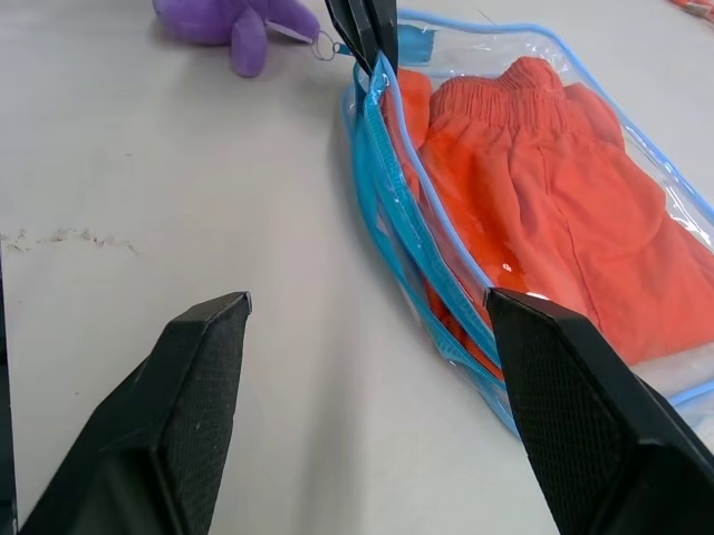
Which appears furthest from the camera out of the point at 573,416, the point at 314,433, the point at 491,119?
the point at 491,119

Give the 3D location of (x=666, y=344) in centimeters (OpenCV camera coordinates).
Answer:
(14.9, 3.6, 20.5)

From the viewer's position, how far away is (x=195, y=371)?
6.6 centimetres

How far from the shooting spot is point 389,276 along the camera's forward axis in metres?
0.222

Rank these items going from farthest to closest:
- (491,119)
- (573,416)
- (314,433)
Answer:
1. (491,119)
2. (314,433)
3. (573,416)

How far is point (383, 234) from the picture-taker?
20.5 cm

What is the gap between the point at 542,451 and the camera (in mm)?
74

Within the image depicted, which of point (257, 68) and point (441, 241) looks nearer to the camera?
point (441, 241)

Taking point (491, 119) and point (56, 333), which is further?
point (491, 119)

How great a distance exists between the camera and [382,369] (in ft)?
0.640

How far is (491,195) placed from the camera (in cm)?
21.0

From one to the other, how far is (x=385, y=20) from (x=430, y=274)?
0.411ft

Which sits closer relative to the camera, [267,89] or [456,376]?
[456,376]

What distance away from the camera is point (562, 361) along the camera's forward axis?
69 mm

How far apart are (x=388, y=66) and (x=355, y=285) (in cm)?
10.6

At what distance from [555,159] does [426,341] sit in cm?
12.6

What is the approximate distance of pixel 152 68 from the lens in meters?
0.279

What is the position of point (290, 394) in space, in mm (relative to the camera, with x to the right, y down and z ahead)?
(-24, 52, 182)

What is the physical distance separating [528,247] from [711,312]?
10.6 cm

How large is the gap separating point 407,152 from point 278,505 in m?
0.151

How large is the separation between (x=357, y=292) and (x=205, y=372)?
0.482ft

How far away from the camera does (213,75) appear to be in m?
0.285

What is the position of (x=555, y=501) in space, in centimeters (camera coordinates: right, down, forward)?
(3.3, 3.8, 7.1)
